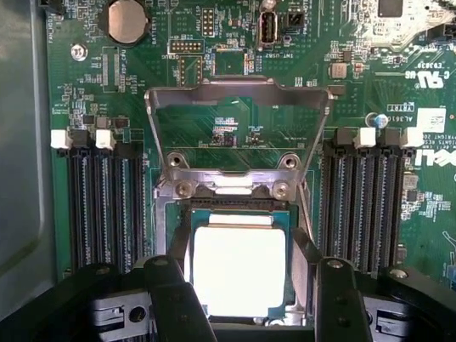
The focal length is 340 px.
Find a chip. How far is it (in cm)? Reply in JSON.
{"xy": [390, 2], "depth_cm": 15.1}
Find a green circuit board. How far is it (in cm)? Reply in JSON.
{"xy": [421, 82], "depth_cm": 15.5}
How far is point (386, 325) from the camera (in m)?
0.09
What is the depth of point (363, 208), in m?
0.16
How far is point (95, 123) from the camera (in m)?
0.16
